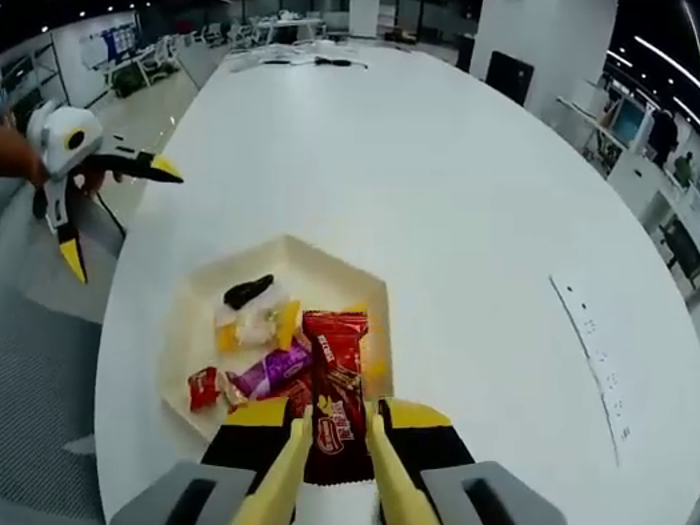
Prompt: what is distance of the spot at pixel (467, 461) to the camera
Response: About 2.2 in.

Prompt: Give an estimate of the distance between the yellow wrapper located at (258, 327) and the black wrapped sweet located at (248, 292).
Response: About 1.5 in.

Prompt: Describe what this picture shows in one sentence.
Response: A gripper with yellow-and-black fingers holds a red snack packet over a tray of wrapped treats on a long white table in an office-like room.

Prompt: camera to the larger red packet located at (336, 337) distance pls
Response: About 5.9 in.

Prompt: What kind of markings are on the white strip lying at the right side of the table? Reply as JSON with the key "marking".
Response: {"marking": "small dark dots"}

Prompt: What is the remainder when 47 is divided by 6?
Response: The remainder is 5.

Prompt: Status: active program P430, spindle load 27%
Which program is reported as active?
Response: Program P430

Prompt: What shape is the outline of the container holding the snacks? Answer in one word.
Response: Hexagon

